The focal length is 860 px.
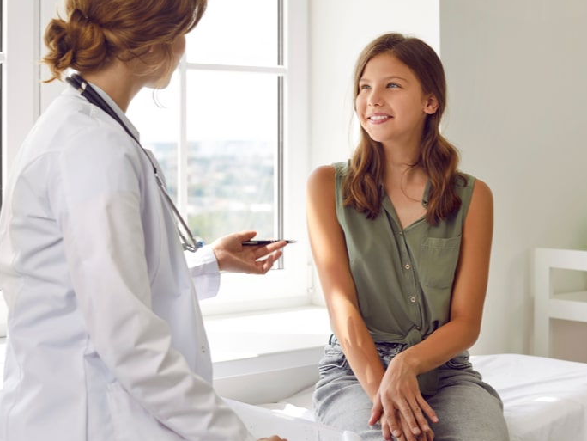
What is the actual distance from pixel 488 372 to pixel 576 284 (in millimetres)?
558

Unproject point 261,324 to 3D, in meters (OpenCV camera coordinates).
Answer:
(-0.09, 0.28, 2.31)

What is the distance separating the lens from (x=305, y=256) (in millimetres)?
2535

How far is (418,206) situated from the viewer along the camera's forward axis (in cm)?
177

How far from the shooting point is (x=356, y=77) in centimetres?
183

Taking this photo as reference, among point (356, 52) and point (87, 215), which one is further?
point (356, 52)

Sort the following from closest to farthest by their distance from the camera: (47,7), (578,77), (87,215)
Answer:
(87,215), (47,7), (578,77)

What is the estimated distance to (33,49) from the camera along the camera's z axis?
2073 mm

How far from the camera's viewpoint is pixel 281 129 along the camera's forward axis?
2521 mm

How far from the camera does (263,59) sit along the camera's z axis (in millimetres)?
2485

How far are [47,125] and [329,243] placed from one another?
779mm

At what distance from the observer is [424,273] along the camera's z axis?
1.70m

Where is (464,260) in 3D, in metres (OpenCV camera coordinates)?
(0.34, 0.08, 1.72)

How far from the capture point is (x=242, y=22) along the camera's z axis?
8.02ft

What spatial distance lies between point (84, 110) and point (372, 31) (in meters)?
1.41

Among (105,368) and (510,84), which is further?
(510,84)

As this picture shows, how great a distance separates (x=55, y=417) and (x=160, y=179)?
34 cm

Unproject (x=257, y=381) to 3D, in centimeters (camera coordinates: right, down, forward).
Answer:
(-8, 38, 205)

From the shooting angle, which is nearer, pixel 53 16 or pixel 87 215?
pixel 87 215

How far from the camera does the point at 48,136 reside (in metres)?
1.05

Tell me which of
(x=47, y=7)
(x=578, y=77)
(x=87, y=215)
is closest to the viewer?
(x=87, y=215)

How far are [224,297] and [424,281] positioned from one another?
2.85 ft

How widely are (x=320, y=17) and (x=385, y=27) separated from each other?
0.85 feet
